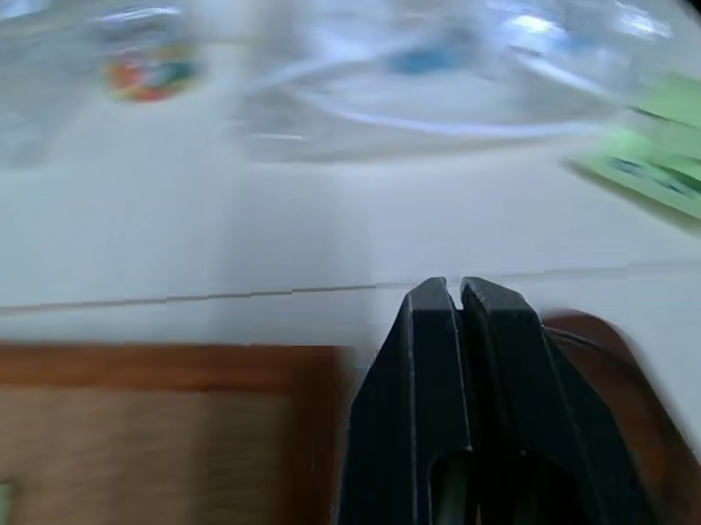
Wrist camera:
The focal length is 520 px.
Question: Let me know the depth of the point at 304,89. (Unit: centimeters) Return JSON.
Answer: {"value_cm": 27.5}

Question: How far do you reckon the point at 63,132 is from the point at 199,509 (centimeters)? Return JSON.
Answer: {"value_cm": 24.8}

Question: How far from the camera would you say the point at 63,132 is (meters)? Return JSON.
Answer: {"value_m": 0.314}

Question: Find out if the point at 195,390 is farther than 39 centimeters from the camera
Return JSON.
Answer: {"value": false}

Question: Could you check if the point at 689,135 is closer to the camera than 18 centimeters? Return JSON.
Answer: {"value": false}

